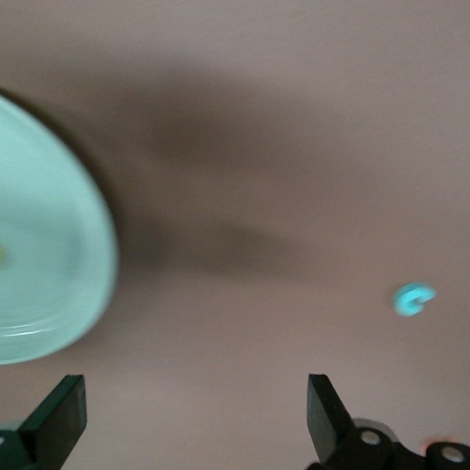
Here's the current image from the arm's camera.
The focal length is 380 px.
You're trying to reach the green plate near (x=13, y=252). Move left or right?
Left.
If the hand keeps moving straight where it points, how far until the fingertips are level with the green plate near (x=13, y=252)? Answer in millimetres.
~90 mm.
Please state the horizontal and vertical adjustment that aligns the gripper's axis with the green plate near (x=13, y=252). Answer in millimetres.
128 mm left; 46 mm up.
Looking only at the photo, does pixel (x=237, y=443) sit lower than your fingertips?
Yes.
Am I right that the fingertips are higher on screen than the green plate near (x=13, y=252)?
No.
